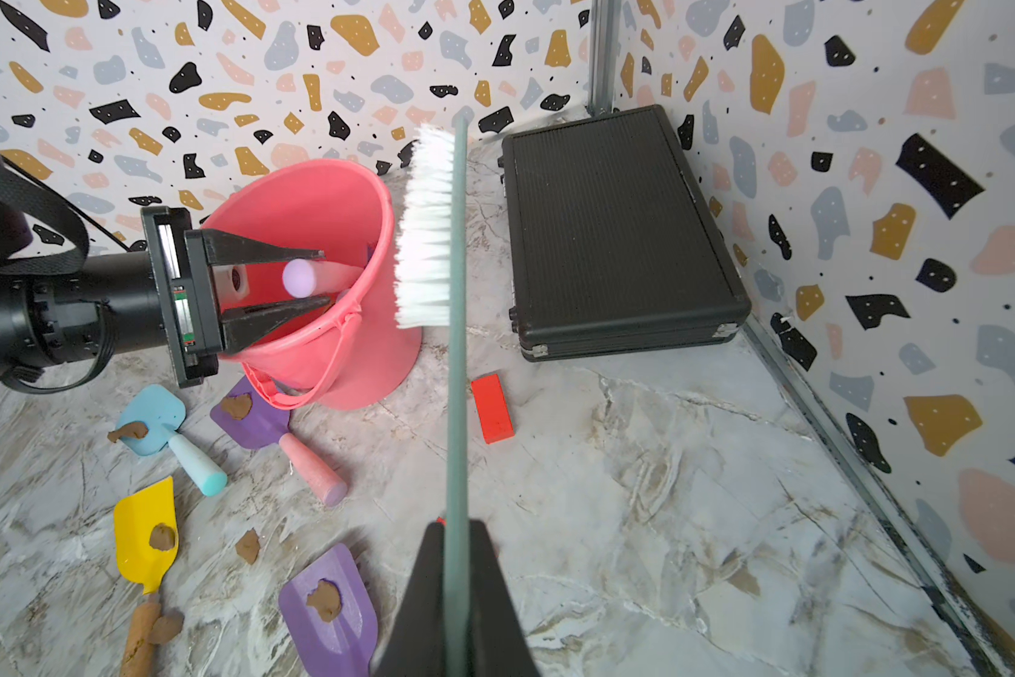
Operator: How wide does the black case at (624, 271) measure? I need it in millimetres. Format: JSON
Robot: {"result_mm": 201}
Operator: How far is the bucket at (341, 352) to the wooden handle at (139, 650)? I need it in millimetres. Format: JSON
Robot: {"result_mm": 315}
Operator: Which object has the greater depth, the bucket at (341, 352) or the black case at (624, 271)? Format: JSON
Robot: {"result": "black case"}
